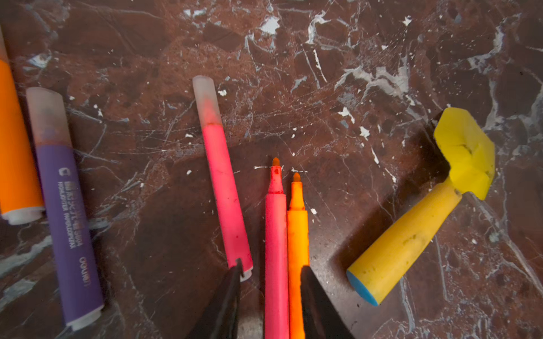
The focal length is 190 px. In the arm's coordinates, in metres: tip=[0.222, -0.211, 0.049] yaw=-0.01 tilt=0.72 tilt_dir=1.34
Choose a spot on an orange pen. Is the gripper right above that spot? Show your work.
Orange pen: pixel (297, 214)
Going straight down, the gripper lands at: (257, 260)
Gap right in the picture ≈ 0.026 m
Gap up in the picture ≈ 0.028 m
Picture right, in the arm's axes = (cos(yaw), sin(yaw)) = (cos(-0.01), sin(-0.01)) = (1.000, -0.010)
Picture up, in the arm's axes = (-sin(yaw), cos(yaw)) = (0.010, 1.000)
Move = gap right × picture right + gap up × picture up = 0.026 × (1.000, -0.010) + 0.028 × (0.010, 1.000) = (0.026, 0.028) m
Target = tip + move = (0.222, -0.211) + (0.026, 0.028) = (0.248, -0.183) m
Distance to move = √(0.026² + 0.028²) = 0.038 m
Lined up (within 0.02 m)? 0.038 ≥ 0.02, so no
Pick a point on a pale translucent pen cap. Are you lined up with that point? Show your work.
Pale translucent pen cap: pixel (202, 82)
Going straight down, the gripper lands at: (257, 260)
Gap right in the picture ≈ -0.044 m
Gap up in the picture ≈ 0.120 m
Picture right, in the arm's axes = (cos(yaw), sin(yaw)) = (cos(-0.01), sin(-0.01)) = (1.000, -0.010)
Picture up, in the arm's axes = (-sin(yaw), cos(yaw)) = (0.010, 1.000)
Move = gap right × picture right + gap up × picture up = -0.044 × (1.000, -0.010) + 0.120 × (0.010, 1.000) = (-0.043, 0.120) m
Target = tip + move = (0.222, -0.211) + (-0.043, 0.120) = (0.179, -0.091) m
Distance to move = √((-0.043)² + 0.120²) = 0.127 m
Lined up (within 0.02 m)? 0.127 ≥ 0.02, so no
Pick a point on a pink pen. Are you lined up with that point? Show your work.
Pink pen: pixel (229, 210)
Going straight down, the gripper lands at: (257, 260)
Gap right in the picture ≈ -0.021 m
Gap up in the picture ≈ 0.032 m
Picture right, in the arm's axes = (cos(yaw), sin(yaw)) = (cos(-0.01), sin(-0.01)) = (1.000, -0.010)
Picture up, in the arm's axes = (-sin(yaw), cos(yaw)) = (0.010, 1.000)
Move = gap right × picture right + gap up × picture up = -0.021 × (1.000, -0.010) + 0.032 × (0.010, 1.000) = (-0.021, 0.032) m
Target = tip + move = (0.222, -0.211) + (-0.021, 0.032) = (0.201, -0.179) m
Distance to move = √((-0.021)² + 0.032²) = 0.038 m
Lined up (within 0.02 m)? 0.038 ≥ 0.02, so no
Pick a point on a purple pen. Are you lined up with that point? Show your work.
Purple pen: pixel (82, 298)
Going straight down, the gripper lands at: (257, 260)
Gap right in the picture ≈ -0.098 m
Gap up in the picture ≈ -0.012 m
Picture right, in the arm's axes = (cos(yaw), sin(yaw)) = (cos(-0.01), sin(-0.01)) = (1.000, -0.010)
Picture up, in the arm's axes = (-sin(yaw), cos(yaw)) = (0.010, 1.000)
Move = gap right × picture right + gap up × picture up = -0.098 × (1.000, -0.010) + (-0.012) × (0.010, 1.000) = (-0.098, -0.011) m
Target = tip + move = (0.222, -0.211) + (-0.098, -0.011) = (0.124, -0.222) m
Distance to move = √((-0.098)² + (-0.011)²) = 0.099 m
Lined up (within 0.02 m)? 0.099 ≥ 0.02, so no
